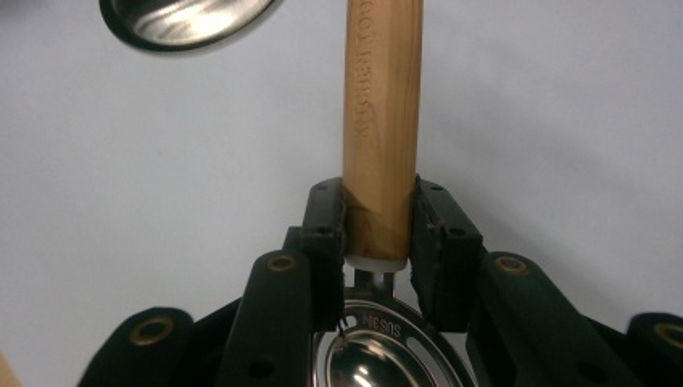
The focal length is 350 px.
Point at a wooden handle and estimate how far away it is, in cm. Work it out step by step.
Pixel: (385, 20)
Edges: (345, 132), (416, 136)
Span in the image = sqrt((416 - 345)^2 + (136 - 132)^2) = 71 px
Real span ≈ 1.9 cm
Distance from the camera = focal length * real span / span in the image = 350 * 1.9 / 71 = 9.4 cm
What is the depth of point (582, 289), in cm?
15.2
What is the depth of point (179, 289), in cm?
17.9
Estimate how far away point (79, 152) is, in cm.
21.3
